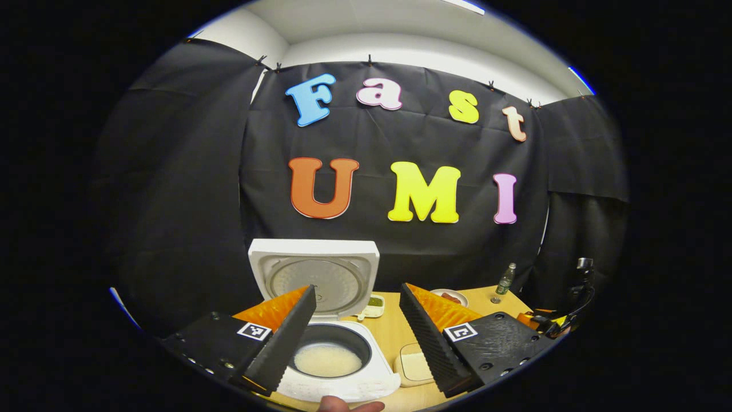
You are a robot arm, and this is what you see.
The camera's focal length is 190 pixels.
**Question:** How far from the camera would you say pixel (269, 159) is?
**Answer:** 71.0cm

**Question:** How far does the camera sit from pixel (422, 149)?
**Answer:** 73.9cm

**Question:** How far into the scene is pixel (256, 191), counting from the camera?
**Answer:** 71.1cm

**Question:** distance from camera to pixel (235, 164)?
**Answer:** 63.7cm

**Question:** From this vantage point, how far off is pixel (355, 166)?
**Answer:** 75.5cm

